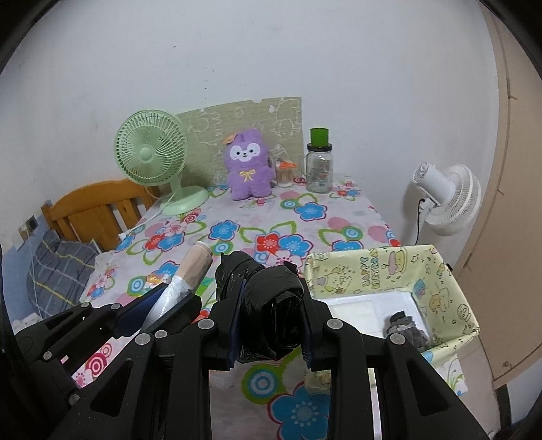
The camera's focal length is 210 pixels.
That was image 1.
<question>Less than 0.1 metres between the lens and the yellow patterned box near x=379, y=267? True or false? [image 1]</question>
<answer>false</answer>
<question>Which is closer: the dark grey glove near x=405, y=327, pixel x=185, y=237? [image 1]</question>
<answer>the dark grey glove near x=405, y=327</answer>
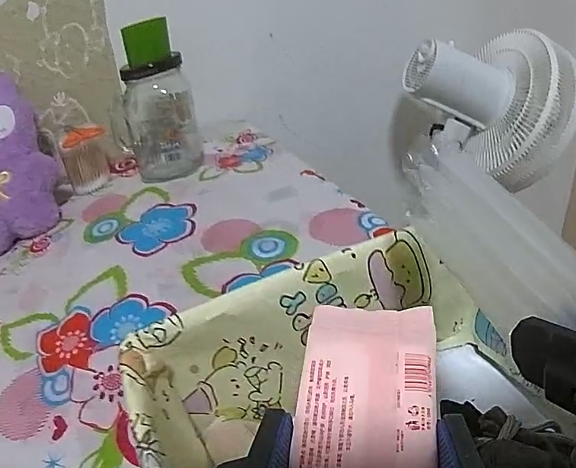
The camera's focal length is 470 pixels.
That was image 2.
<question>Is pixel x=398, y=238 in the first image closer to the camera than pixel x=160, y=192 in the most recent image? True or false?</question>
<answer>false</answer>
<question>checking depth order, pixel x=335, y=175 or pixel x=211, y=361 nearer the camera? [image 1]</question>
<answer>pixel x=211, y=361</answer>
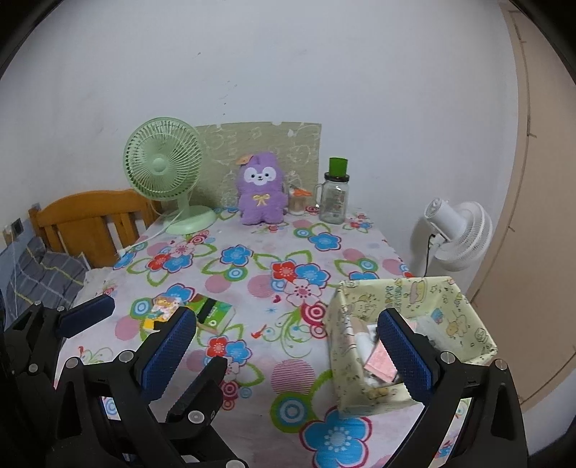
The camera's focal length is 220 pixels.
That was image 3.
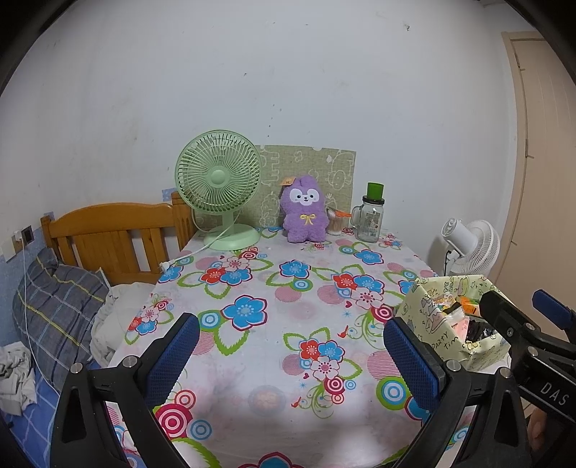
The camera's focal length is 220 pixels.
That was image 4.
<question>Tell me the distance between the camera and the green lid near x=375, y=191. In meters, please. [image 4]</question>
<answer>0.634 metres</answer>
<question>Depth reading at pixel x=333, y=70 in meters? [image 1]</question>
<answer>0.499 metres</answer>
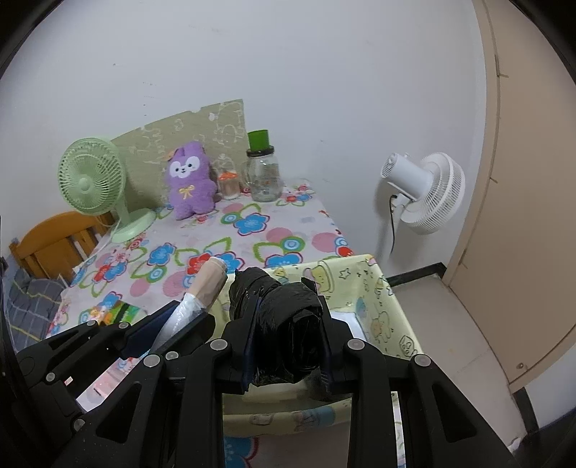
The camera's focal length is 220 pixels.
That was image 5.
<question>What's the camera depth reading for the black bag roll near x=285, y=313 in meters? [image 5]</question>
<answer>0.093 metres</answer>
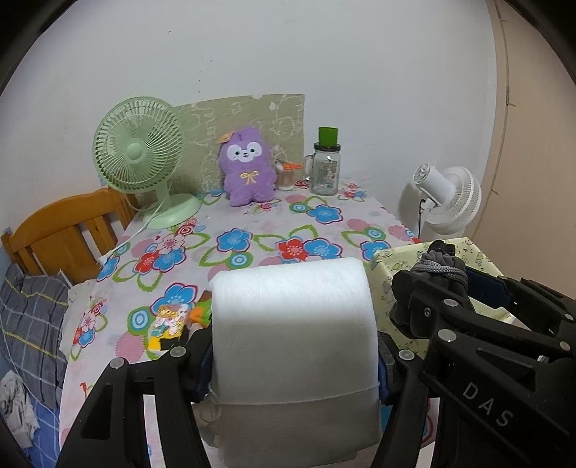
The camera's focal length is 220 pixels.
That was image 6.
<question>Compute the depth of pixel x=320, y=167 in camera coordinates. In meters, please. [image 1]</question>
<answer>0.560 metres</answer>
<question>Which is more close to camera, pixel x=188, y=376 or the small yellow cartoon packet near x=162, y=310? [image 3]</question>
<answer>pixel x=188, y=376</answer>
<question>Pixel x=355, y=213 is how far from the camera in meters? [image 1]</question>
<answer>0.502 metres</answer>
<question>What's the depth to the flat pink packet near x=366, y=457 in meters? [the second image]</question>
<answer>0.108 metres</answer>
